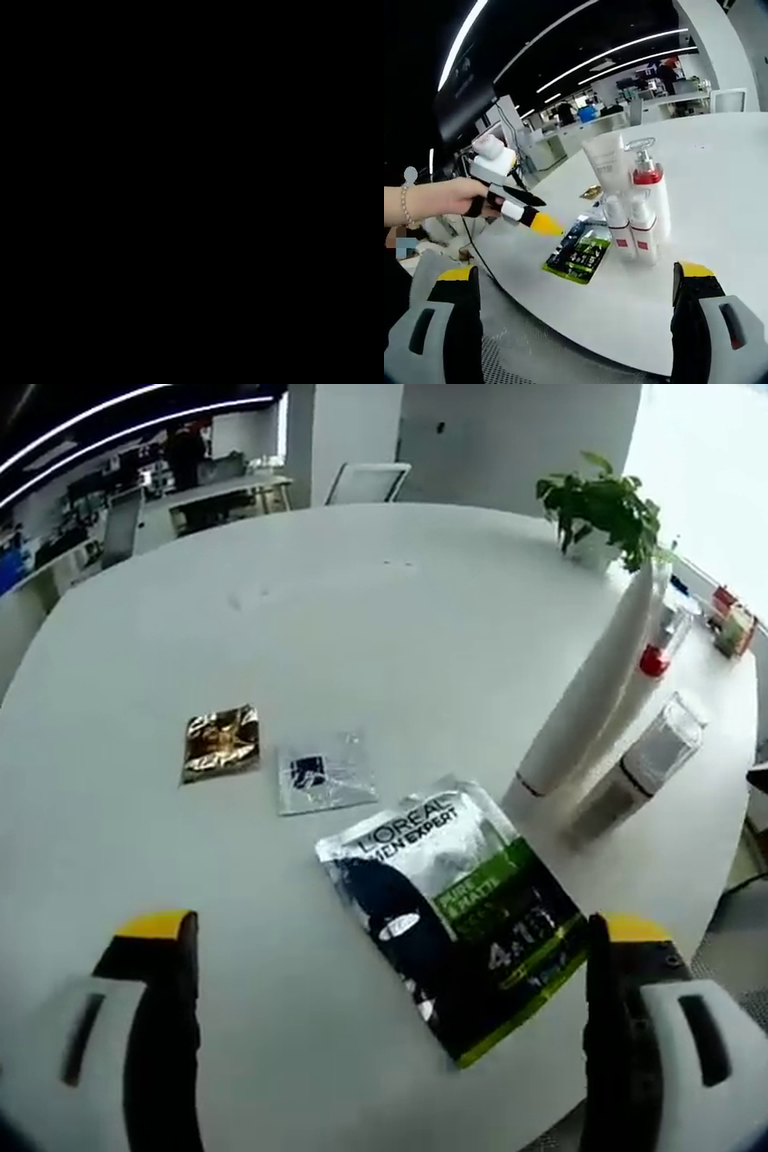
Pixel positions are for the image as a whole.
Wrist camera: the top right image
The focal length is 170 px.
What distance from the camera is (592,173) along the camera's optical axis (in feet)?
2.111

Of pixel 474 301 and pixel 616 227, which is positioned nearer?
pixel 474 301

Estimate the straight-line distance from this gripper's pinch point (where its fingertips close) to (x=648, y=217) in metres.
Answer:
0.095

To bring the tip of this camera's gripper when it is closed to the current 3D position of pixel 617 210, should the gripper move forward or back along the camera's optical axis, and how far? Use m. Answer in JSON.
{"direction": "forward", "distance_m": 0.073}

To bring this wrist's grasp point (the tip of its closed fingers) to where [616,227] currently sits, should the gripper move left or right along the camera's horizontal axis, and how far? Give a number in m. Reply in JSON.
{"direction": "right", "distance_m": 0.041}

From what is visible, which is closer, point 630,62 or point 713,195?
point 713,195

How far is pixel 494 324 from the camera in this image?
21.4 centimetres

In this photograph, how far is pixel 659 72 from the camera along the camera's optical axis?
3.272 m

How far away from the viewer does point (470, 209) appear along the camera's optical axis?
26.3 centimetres

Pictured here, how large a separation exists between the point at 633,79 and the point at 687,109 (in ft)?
8.533

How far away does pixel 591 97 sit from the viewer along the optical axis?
493.9cm

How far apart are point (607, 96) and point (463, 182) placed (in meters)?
5.665

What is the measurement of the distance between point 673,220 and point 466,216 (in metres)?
0.382

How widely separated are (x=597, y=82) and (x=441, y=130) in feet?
17.166

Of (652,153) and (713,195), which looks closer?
(713,195)

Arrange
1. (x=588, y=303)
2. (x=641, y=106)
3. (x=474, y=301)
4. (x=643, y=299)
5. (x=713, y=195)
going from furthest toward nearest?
(x=641, y=106)
(x=713, y=195)
(x=588, y=303)
(x=643, y=299)
(x=474, y=301)

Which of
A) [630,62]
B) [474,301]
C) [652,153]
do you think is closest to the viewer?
[474,301]

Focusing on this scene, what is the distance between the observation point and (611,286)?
0.221m

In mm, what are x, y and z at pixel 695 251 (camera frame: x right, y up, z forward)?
(181, -90, 198)

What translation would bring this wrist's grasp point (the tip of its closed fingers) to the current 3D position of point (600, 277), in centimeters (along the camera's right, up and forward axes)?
(2.8, -8.0, 11.7)

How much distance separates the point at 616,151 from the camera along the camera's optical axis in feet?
0.700

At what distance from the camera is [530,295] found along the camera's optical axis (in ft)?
0.847

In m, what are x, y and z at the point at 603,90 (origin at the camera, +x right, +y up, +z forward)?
(0.899, 3.293, 4.760)

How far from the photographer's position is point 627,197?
19.5 cm

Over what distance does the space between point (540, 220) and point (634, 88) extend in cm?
556.2

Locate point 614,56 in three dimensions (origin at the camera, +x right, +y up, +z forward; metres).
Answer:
(1.234, 4.303, 3.994)

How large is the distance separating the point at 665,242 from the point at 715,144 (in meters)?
0.456
